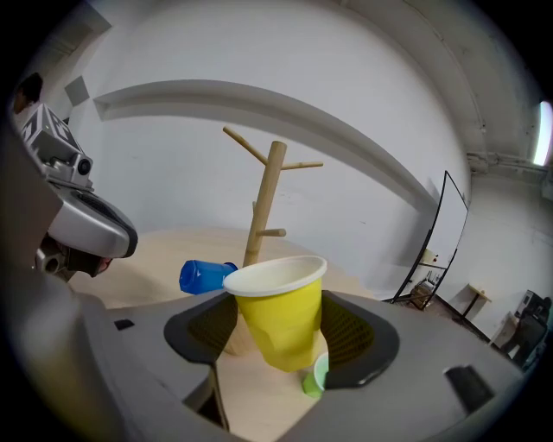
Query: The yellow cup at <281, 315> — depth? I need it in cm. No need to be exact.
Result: It's roughly 8 cm from the lens.
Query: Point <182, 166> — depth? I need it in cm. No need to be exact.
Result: It's roughly 62 cm from the lens.
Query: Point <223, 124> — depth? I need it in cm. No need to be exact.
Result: It's roughly 60 cm from the lens.
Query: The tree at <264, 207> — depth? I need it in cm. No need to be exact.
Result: It's roughly 17 cm from the lens.
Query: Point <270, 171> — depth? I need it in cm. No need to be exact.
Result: It's roughly 16 cm from the lens.
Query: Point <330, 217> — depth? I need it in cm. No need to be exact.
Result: It's roughly 86 cm from the lens.
